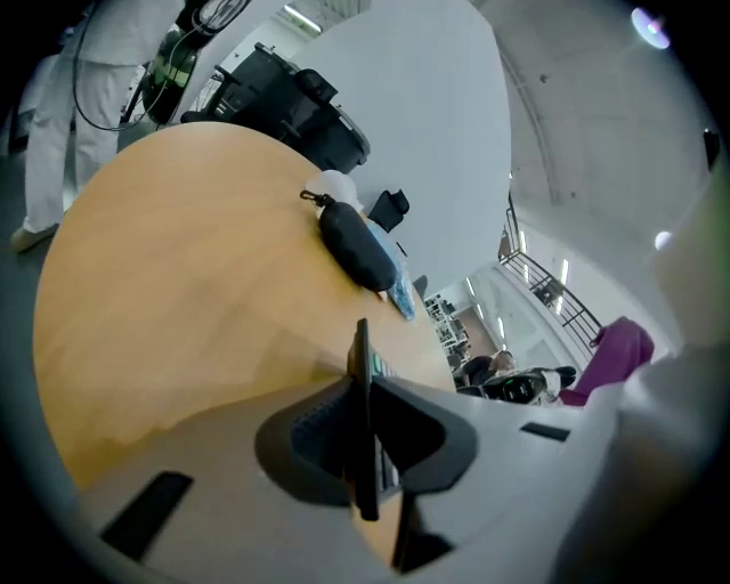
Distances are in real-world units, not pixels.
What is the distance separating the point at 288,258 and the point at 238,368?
0.387 feet

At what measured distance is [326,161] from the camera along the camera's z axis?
1.133 metres

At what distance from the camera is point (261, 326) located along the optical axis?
0.106 metres

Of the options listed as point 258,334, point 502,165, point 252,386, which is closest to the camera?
point 252,386

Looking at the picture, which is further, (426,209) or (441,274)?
(441,274)

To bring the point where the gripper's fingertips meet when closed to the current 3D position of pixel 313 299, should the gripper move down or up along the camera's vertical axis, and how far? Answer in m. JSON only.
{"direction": "up", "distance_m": 0.046}

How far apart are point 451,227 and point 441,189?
22.72 inches

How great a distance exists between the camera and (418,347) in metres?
0.388

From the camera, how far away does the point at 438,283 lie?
2947mm

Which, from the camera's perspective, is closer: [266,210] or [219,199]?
[219,199]

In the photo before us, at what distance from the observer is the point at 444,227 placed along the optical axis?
2247 millimetres

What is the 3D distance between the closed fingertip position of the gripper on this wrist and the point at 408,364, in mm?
207

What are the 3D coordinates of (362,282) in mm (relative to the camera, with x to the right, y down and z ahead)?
(-1, -14, 264)

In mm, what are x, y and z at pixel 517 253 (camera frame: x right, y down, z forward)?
(4734, -1165, 4166)

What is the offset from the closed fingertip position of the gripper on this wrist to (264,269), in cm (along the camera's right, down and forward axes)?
(-9.1, -7.2, 2.3)

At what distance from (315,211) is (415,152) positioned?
2.085m

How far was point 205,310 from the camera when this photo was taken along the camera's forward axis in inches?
3.05

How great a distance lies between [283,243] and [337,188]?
182 mm

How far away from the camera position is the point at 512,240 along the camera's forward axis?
401.2 centimetres

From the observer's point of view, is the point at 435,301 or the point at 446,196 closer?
the point at 446,196

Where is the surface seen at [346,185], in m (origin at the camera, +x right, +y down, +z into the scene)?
(-0.031, -0.198, 0.289)

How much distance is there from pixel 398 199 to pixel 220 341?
85.82 inches

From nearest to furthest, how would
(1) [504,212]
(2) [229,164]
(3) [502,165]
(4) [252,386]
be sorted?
(4) [252,386] < (2) [229,164] < (3) [502,165] < (1) [504,212]

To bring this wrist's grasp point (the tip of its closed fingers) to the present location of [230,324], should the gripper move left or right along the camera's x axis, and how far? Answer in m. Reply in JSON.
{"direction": "left", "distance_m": 0.088}

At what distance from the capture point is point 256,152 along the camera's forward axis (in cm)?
22.2

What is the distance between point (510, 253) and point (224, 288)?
6329 mm

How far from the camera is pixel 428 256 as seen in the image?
2558 millimetres
